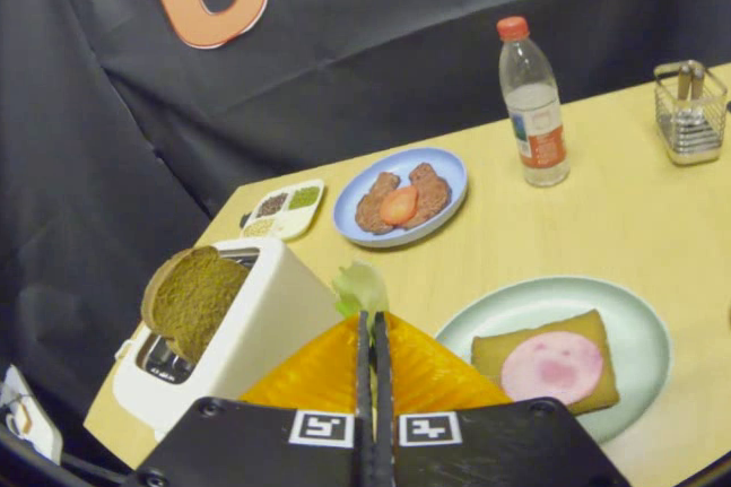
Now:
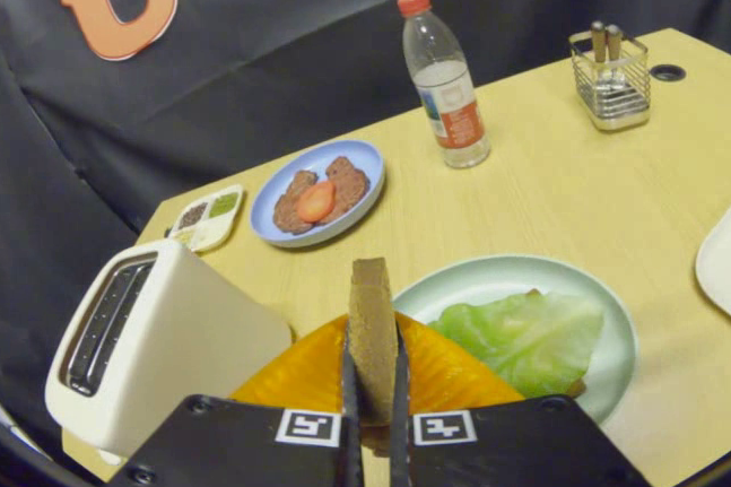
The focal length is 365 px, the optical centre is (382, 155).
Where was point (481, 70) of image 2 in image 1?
[567, 89]
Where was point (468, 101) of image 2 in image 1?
[555, 125]
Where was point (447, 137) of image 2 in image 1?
[532, 157]
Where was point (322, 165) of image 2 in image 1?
[406, 169]
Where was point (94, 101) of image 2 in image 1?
[176, 86]
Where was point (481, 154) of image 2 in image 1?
[561, 175]
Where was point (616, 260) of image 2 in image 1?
[667, 290]
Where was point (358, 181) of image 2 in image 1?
[441, 189]
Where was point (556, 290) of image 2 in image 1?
[612, 312]
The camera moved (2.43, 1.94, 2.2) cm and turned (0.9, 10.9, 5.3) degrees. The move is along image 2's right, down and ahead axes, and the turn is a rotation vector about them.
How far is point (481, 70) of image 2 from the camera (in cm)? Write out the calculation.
Same point in image 1: (567, 89)
Lens distortion: too large to triangulate
Depth by eye: about 71.6 cm
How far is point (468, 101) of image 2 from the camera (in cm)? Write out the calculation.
Same point in image 1: (555, 125)
Lens distortion: too large to triangulate
Depth by eye: about 40.3 cm
